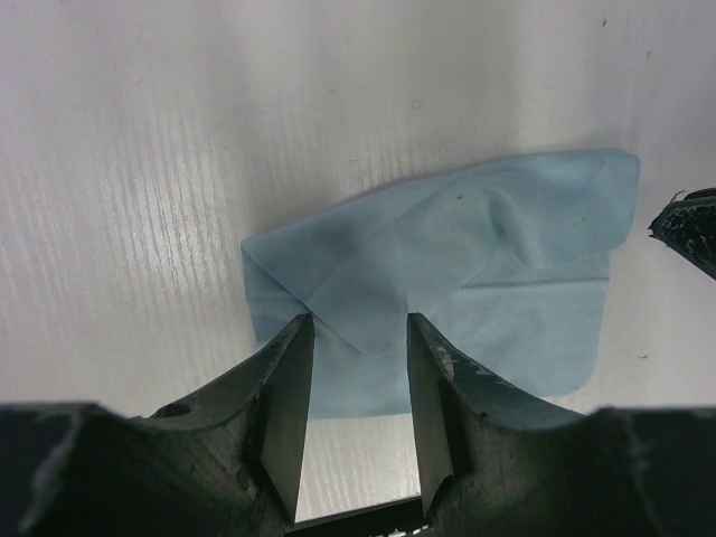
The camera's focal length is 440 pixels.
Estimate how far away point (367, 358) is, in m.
0.157
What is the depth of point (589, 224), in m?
0.160
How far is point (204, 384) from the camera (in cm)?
14.9
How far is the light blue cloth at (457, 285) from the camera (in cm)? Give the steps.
Actual size ≈ 13.3 cm
Endpoints: (251, 309), (608, 268)
Size in the image = √((608 - 251)² + (309 - 268)²) = 359 px
Distance = focal length · actual size / size in the image = 440 · 13.3 / 359 = 16.3 cm
